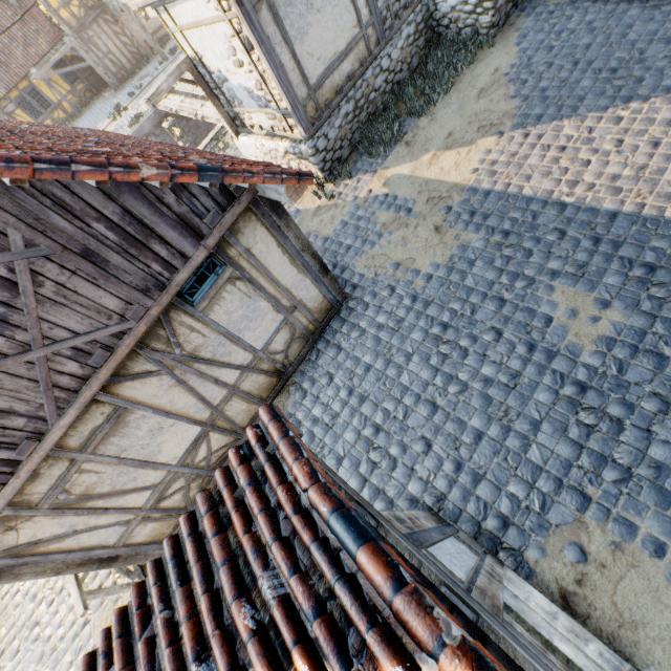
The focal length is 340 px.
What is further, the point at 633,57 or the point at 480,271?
the point at 633,57

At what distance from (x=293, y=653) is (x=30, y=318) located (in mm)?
3316

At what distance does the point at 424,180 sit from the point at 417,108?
2378 mm

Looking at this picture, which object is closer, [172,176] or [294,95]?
[172,176]

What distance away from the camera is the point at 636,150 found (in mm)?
5457

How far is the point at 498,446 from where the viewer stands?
4492mm

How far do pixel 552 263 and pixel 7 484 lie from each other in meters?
7.42

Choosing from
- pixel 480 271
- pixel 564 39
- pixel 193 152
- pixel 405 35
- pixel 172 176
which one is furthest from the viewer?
pixel 405 35

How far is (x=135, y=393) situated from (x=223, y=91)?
25.7 ft

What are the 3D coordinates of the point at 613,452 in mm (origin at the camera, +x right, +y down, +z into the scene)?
(3303, 1387, 3980)

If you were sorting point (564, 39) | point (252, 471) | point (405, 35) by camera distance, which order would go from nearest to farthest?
point (252, 471)
point (564, 39)
point (405, 35)

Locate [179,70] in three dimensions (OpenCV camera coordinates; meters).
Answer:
(-3.60, -6.13, 7.77)

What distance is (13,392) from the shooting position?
3127mm

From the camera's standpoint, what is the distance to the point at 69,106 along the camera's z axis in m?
22.9

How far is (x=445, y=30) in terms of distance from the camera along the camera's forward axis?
341 inches

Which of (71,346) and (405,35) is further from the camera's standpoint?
(405,35)

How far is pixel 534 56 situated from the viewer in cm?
735

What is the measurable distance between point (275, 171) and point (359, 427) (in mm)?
3854

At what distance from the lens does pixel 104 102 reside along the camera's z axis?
21.8m

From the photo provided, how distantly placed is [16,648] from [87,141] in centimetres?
907

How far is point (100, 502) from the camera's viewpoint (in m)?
4.57

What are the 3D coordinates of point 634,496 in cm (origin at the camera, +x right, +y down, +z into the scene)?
(334, 180, 375)

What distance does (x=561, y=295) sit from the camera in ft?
16.4
